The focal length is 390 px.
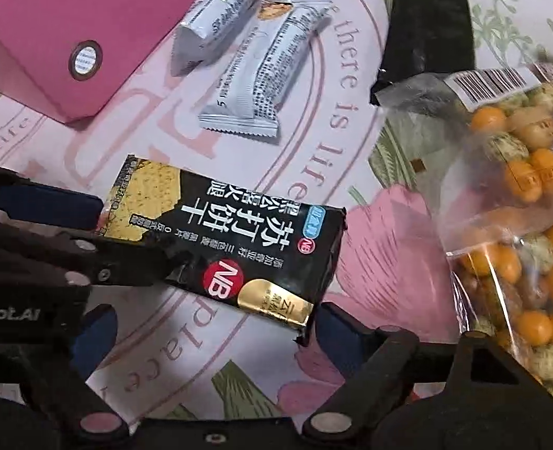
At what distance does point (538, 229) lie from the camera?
0.419ft

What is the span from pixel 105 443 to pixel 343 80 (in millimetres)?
209

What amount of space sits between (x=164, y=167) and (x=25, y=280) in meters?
0.12

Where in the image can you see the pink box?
(64,5)

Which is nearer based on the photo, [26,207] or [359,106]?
[26,207]

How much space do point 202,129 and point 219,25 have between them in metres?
0.07

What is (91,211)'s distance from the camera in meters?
0.18

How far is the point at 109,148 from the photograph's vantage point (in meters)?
0.21

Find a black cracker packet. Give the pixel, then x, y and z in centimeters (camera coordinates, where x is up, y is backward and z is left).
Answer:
(221, 236), at (-0.5, -16.5, 2.3)

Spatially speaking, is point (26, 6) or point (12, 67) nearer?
point (26, 6)

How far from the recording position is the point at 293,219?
0.16 m

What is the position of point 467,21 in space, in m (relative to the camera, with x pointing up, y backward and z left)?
(0.125, -0.201, -0.126)

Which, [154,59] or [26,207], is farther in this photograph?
[154,59]

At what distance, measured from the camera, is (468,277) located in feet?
0.47

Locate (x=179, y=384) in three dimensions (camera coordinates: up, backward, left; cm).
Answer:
(-7.1, -16.0, 4.1)

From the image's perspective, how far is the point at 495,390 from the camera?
0.06 metres

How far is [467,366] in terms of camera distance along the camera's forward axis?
0.244ft

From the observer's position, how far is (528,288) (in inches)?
5.00

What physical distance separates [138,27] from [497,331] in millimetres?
258

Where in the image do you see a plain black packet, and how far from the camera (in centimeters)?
[428, 26], 20.3 centimeters
